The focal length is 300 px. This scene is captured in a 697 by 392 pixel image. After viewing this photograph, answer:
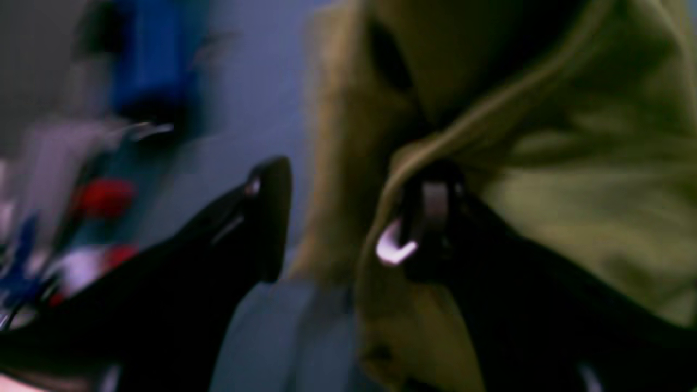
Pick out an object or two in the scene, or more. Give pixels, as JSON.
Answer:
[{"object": "t-shirt", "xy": [571, 163]}]

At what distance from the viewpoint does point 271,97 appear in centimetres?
22.8

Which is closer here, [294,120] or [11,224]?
[294,120]

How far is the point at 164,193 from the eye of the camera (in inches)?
11.35

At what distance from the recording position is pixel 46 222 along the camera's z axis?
37.1cm

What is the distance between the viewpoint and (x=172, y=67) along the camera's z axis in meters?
0.255

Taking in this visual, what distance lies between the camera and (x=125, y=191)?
0.311m

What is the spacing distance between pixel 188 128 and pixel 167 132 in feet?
0.103

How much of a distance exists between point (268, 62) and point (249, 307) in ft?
0.642

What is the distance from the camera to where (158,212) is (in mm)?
293

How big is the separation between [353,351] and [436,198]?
0.151 meters

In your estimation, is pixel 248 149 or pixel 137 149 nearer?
pixel 248 149

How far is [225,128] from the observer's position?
0.250 meters

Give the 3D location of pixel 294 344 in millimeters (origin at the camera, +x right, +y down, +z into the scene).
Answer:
(-45, 109, 220)

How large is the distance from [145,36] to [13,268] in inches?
13.96

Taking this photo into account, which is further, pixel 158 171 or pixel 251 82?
pixel 158 171

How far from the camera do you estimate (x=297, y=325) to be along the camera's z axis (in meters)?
0.219

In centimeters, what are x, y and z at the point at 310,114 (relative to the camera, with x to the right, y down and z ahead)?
(-3.2, -6.0, 21.2)
